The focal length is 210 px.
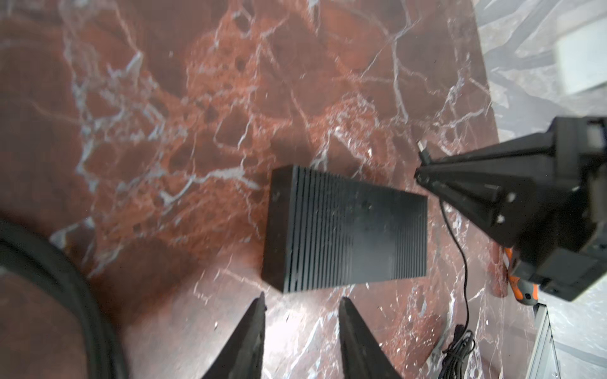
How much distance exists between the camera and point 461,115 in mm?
302

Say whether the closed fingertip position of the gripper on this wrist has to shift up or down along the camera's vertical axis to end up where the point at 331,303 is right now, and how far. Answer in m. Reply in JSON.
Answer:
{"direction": "down", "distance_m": 0.030}

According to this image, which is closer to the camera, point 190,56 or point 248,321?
point 248,321

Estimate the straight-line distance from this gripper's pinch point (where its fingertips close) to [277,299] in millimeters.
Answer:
49

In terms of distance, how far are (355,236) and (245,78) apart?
4.66 inches

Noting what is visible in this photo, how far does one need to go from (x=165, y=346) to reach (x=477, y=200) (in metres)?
0.230

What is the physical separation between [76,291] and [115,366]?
0.035 metres

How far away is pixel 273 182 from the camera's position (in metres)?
0.136

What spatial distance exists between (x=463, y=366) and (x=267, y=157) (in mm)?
342

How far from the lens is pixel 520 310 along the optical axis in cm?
38.6

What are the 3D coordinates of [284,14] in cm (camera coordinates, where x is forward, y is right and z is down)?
(15.2, -1.2, -11.7)

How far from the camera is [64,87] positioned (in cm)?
9.1

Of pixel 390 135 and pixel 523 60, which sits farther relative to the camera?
pixel 523 60

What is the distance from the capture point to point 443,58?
28.0cm

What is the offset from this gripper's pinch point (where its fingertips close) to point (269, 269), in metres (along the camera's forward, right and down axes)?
(0.031, -0.018, -0.007)

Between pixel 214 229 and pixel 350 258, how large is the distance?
85mm

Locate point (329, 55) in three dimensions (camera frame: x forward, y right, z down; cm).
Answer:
(17.3, 2.3, -10.2)

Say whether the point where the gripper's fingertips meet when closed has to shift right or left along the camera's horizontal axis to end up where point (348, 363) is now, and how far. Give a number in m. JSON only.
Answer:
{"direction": "right", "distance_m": 0.018}

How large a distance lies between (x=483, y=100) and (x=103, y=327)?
498 millimetres

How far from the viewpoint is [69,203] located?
0.295ft

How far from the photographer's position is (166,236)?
10.7cm

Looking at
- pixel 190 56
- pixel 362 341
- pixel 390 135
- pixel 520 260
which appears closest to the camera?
pixel 362 341

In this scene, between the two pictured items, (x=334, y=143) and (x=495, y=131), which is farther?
(x=495, y=131)

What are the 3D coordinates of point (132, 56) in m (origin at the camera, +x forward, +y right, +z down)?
(0.104, -0.083, -0.061)

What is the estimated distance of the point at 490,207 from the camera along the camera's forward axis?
6.67 inches

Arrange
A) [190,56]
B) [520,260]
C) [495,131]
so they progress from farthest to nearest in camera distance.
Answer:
[495,131] > [520,260] > [190,56]

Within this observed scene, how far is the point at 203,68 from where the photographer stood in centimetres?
12.1
